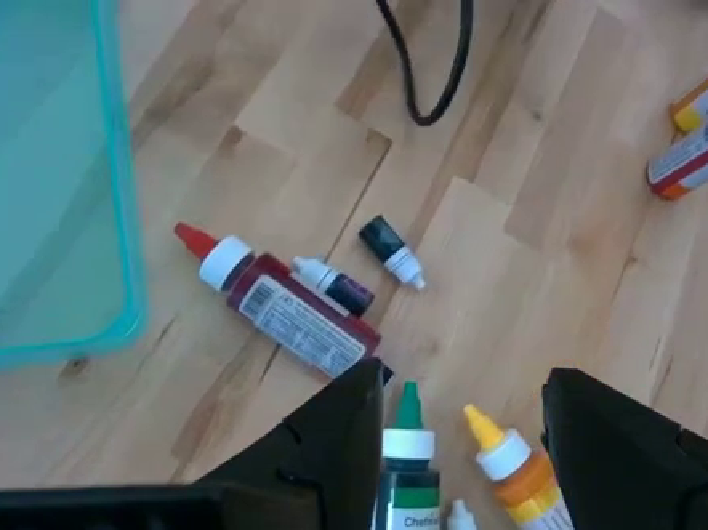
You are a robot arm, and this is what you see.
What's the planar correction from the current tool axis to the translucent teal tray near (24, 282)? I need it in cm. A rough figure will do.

21 centimetres left, 3 centimetres down.

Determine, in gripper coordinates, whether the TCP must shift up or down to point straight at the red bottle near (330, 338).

Down.

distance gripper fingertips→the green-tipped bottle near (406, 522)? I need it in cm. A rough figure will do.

17 centimetres.

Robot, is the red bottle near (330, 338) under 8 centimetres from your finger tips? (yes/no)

No.

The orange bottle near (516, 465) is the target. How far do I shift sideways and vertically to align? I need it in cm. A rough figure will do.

4 centimetres right, 12 centimetres down.

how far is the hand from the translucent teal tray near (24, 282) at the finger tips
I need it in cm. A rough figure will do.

26 centimetres.

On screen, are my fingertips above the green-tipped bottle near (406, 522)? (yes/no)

Yes.

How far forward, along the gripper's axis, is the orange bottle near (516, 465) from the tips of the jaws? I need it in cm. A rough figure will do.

13 centimetres.

